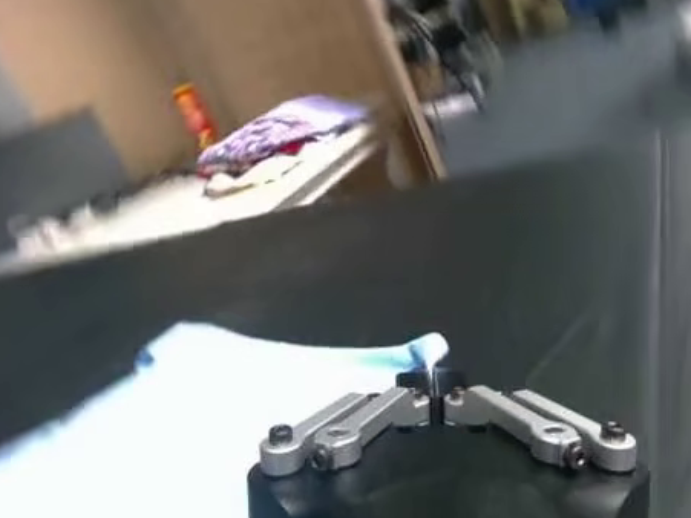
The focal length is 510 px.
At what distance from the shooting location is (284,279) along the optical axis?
45.5 cm

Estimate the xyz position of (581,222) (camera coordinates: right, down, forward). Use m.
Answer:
(0.133, -0.020, 0.271)

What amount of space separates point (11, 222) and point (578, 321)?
5.030 ft

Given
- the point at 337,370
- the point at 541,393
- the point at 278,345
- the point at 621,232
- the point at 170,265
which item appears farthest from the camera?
the point at 170,265

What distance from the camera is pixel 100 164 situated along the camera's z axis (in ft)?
4.839

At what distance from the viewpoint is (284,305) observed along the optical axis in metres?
0.417

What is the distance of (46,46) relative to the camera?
5.134ft

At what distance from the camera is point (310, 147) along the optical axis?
3.068ft

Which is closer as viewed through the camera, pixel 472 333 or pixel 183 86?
pixel 472 333

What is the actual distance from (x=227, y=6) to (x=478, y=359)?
1343 mm

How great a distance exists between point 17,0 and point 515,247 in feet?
5.603

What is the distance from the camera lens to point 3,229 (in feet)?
4.619

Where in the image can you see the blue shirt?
(221, 403)

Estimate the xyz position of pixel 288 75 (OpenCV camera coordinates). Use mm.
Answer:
(-152, -506, 1420)

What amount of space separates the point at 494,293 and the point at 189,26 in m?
1.366

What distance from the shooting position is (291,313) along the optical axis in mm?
398

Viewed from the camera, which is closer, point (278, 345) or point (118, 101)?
point (278, 345)

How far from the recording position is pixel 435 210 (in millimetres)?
384
